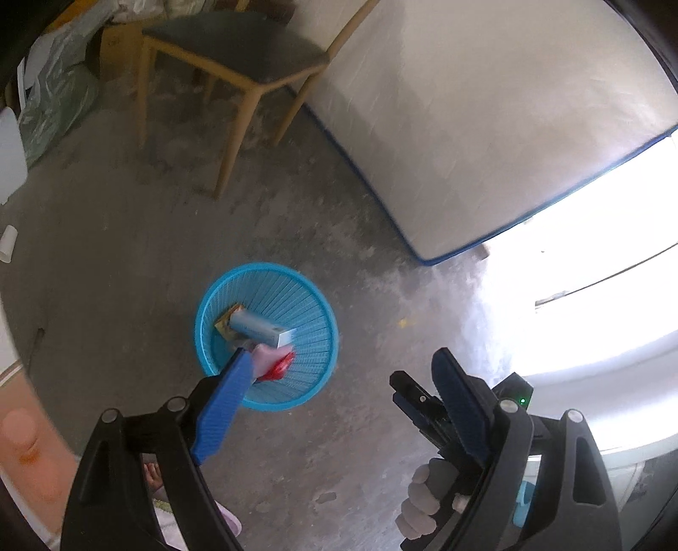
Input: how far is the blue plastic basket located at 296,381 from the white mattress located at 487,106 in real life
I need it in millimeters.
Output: About 908 mm, straight-line.
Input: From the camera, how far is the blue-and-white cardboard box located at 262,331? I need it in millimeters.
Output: 518 mm, roughly.
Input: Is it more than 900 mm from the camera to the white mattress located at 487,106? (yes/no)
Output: No.
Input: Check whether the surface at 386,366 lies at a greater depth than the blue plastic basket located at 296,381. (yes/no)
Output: Yes.
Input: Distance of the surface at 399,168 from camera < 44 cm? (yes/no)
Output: No.
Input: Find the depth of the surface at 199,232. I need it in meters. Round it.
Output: Around 0.60 m.
